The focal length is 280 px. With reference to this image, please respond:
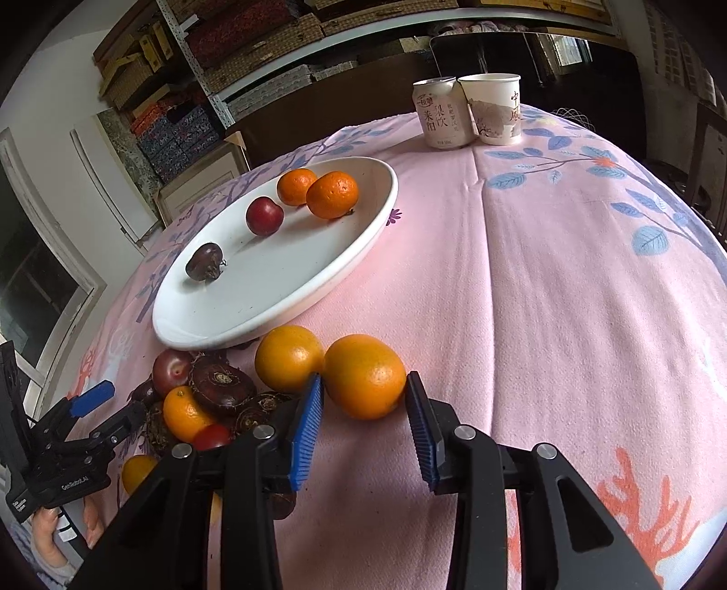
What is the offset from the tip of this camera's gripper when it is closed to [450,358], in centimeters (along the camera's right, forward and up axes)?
(4.0, 0.0, 1.3)

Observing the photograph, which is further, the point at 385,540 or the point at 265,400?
the point at 265,400

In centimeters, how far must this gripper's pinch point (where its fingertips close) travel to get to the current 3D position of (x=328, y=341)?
4.5

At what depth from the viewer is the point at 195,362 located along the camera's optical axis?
14.0cm

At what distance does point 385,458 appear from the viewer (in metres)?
0.109

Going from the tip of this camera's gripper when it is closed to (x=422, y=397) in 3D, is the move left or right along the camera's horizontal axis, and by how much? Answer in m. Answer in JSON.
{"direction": "right", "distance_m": 0.019}

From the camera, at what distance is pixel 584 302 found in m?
0.113

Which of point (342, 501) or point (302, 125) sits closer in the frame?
point (342, 501)

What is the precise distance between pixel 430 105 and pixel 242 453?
346 mm

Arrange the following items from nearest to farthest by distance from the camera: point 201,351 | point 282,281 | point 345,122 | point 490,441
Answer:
point 490,441, point 201,351, point 282,281, point 345,122

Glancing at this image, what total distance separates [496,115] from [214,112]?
4.301ft

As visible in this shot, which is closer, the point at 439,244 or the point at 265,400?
the point at 265,400

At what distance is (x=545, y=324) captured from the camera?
118 millimetres

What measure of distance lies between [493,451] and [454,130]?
0.329 meters

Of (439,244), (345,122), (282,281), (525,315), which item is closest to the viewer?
(525,315)

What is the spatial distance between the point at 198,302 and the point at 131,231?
1.400m

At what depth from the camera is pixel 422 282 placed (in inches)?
6.57

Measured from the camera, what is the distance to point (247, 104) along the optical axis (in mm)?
906

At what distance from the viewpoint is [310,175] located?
267mm

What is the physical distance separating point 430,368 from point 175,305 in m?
0.240

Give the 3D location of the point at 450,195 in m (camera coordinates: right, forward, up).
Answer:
(0.073, 0.218, 0.098)

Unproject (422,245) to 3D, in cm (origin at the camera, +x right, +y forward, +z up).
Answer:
(4.0, 18.8, 4.5)

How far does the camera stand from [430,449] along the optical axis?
0.230ft

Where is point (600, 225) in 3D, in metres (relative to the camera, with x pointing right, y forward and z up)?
(0.158, 0.133, 0.057)

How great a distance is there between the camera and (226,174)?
104.9cm

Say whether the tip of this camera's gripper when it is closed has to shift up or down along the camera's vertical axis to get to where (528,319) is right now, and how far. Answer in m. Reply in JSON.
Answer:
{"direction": "up", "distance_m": 0.032}

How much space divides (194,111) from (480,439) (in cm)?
157.9
